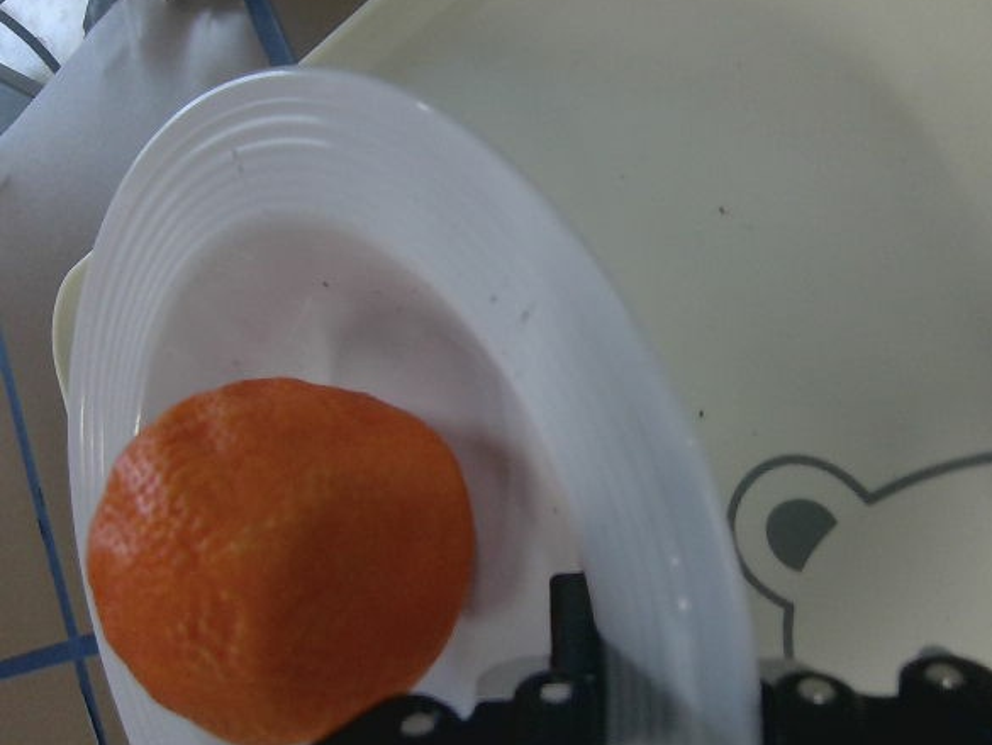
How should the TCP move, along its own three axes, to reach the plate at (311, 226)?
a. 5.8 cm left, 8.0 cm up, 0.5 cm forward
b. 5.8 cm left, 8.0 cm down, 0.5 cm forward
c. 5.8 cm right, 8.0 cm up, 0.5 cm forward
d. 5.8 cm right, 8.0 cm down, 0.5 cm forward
a.
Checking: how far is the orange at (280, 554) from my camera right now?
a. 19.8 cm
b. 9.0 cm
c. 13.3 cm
c.
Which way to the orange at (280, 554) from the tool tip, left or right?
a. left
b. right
a.
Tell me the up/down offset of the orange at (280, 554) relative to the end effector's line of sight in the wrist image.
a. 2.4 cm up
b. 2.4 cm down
a.
